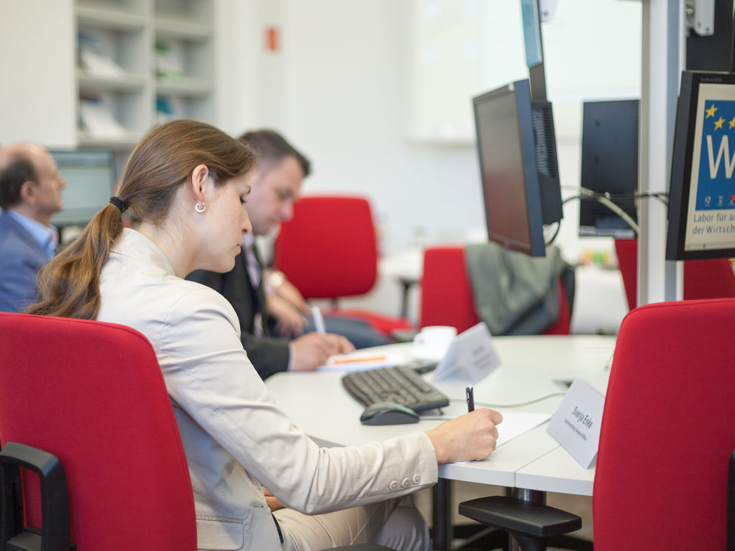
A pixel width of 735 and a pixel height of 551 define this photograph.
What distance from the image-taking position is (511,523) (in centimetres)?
111

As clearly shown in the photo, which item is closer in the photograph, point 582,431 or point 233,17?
point 582,431

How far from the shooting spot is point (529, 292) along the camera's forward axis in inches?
100

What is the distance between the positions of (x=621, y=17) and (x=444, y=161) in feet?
4.82

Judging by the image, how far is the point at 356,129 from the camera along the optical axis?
5.10 metres

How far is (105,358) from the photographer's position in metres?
0.96

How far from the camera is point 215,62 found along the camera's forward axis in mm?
4875

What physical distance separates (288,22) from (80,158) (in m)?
2.15

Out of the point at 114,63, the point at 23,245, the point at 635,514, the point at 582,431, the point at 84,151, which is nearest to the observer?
the point at 635,514

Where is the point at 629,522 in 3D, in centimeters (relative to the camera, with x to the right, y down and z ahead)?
(36, 34, 104)

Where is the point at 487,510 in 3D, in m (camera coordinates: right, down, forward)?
(0.18, 0.35, 1.14)

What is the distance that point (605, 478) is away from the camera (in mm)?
1040

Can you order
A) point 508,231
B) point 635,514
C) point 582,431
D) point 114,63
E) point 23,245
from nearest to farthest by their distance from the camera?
point 635,514 < point 582,431 < point 508,231 < point 23,245 < point 114,63

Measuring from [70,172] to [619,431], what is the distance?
292cm

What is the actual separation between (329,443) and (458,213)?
3.76m

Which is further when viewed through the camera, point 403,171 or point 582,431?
point 403,171

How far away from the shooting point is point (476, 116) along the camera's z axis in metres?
1.91

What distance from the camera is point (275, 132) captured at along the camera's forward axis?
253 cm

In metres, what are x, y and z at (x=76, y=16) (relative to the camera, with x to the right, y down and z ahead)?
(-1.59, -1.41, 4.12)

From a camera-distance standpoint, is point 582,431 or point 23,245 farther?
point 23,245

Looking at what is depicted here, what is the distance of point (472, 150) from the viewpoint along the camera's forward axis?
193 inches

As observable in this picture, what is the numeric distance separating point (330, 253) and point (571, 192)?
151 centimetres

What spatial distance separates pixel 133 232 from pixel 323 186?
13.2 feet
